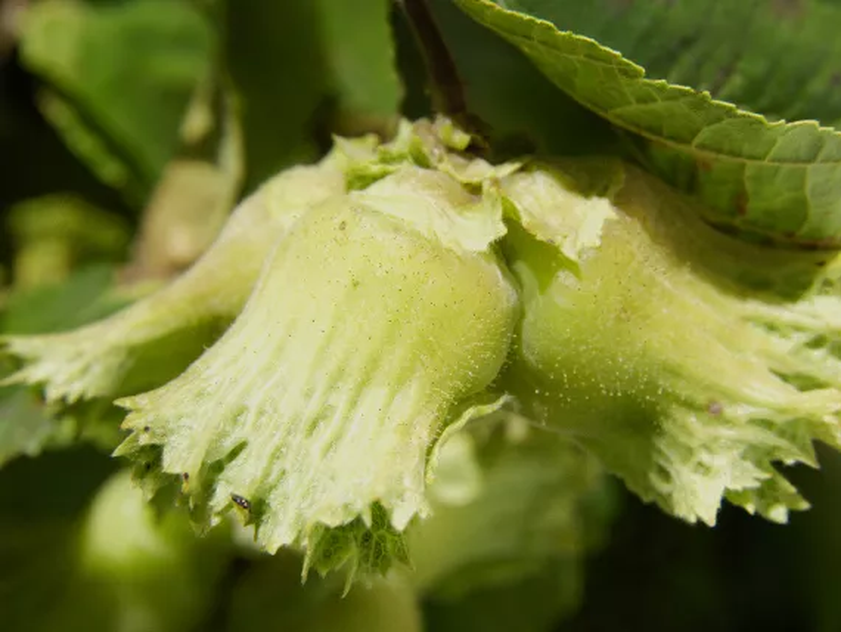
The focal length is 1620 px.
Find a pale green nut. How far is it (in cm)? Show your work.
Location: (340, 374)
Edges: (213, 521), (481, 200)
Apparent size = sqrt((481 - 213)**2 + (521 - 200)**2) = 418 px
Physical size ~ 3.7 cm
Distance from the camera = focal length * physical size / apparent size = 1620 * 3.7 / 418 = 14.3 cm
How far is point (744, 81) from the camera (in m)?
0.173
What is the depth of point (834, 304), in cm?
15.7
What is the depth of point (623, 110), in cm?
15.8
